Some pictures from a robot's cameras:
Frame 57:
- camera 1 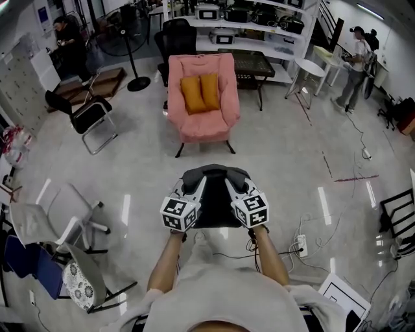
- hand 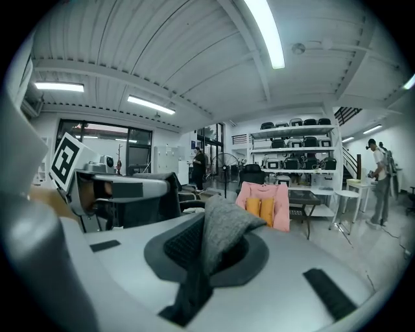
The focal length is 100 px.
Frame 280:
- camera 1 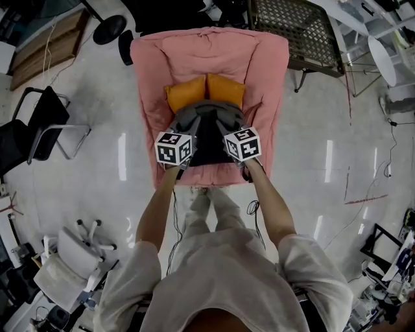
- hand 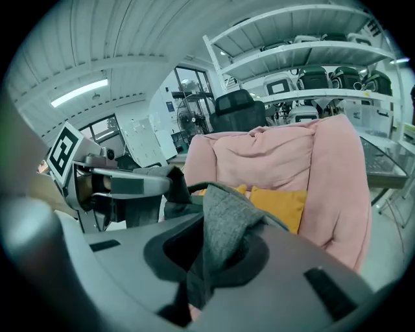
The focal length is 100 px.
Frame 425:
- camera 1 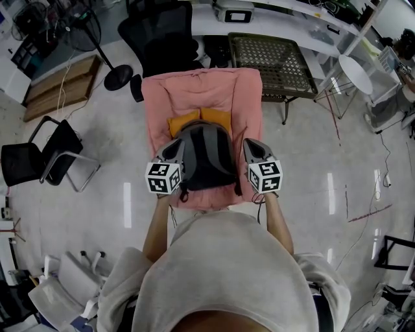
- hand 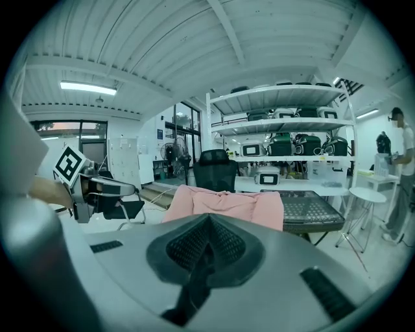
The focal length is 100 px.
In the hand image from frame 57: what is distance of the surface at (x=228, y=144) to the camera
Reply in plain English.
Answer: Close to 7.83 m.
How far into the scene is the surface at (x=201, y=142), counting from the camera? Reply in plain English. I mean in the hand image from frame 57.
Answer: 6.04 m, roughly.
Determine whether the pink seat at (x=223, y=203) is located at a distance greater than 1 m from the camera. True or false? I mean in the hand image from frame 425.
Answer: False.
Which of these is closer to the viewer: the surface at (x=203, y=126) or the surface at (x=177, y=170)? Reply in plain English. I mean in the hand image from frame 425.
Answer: It looks like the surface at (x=177, y=170) is nearer.
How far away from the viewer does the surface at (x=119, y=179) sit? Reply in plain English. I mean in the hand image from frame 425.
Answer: Roughly 2.37 m from the viewpoint.
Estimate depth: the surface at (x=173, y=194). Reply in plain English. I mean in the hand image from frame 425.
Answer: About 2.33 m from the camera.
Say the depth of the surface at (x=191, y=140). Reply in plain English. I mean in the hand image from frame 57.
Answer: Its depth is about 5.20 m.
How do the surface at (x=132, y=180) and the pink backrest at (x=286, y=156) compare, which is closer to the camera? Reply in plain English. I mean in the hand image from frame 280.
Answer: I'd say the surface at (x=132, y=180).
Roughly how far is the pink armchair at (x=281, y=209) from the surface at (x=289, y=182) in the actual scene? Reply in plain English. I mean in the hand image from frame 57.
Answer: approx 1.14 m
